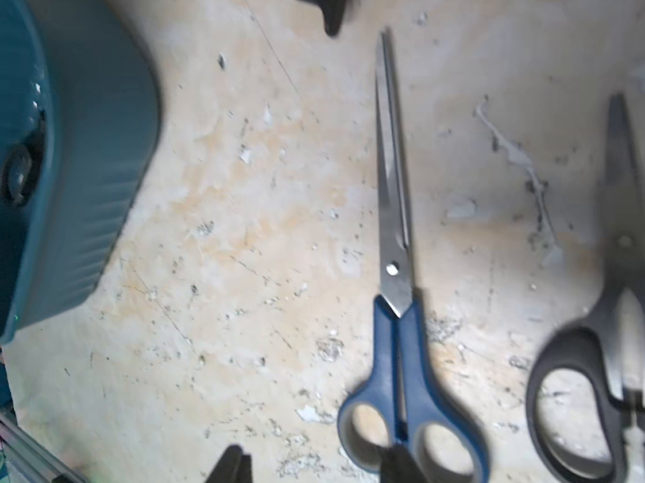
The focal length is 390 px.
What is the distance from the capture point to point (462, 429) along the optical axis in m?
0.151

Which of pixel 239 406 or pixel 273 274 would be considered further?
pixel 239 406

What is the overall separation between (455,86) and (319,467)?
0.596ft

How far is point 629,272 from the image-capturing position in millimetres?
121

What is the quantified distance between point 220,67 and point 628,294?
188mm

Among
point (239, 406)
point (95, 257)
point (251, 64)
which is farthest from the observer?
point (95, 257)

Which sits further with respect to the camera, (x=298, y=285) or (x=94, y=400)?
(x=94, y=400)

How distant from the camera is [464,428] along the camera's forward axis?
152mm

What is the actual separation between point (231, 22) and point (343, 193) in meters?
0.097

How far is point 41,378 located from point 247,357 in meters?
0.345

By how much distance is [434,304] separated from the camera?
0.512 feet

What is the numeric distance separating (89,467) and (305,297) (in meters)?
0.356

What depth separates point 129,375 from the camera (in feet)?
0.985

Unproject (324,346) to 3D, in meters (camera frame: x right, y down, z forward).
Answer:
(0.001, 0.048, 0.189)

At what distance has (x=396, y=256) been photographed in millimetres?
156

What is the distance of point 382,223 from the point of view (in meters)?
0.157

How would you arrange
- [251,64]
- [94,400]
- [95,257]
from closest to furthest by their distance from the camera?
[251,64] → [95,257] → [94,400]

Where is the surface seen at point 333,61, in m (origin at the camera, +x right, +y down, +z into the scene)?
(0.004, -0.070, 0.161)

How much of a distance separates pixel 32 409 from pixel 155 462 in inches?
10.82

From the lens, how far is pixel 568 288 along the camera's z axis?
131 mm

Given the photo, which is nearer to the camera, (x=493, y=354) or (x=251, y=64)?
(x=493, y=354)

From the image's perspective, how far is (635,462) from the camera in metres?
0.128

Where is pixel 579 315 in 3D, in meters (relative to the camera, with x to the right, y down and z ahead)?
(0.083, 0.022, 0.130)
